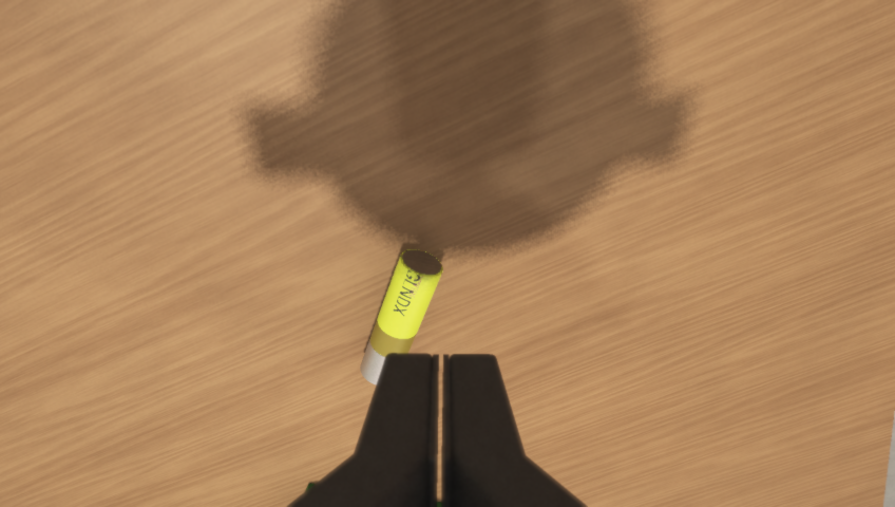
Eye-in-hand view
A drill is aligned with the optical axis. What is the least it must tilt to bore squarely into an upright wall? Approx. 56 degrees.
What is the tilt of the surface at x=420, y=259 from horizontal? Approx. 90 degrees.
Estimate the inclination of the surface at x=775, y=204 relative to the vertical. Approx. 90 degrees.
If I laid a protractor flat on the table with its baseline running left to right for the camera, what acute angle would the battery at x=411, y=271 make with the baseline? Approx. 70 degrees.
